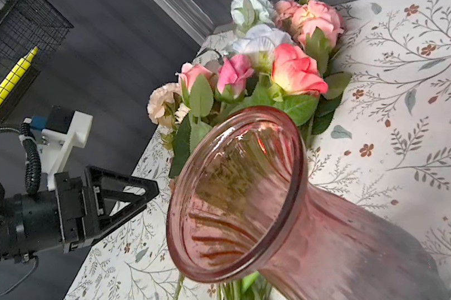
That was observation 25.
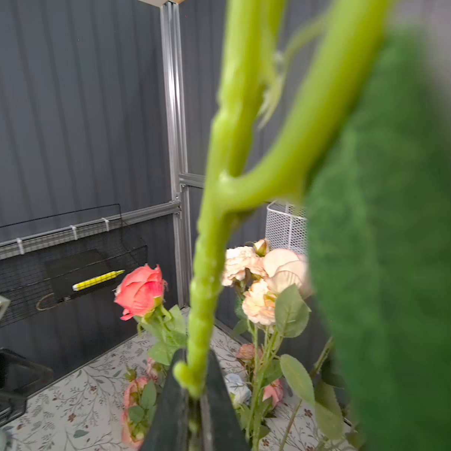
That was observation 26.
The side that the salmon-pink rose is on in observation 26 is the left.
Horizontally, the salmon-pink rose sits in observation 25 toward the right.
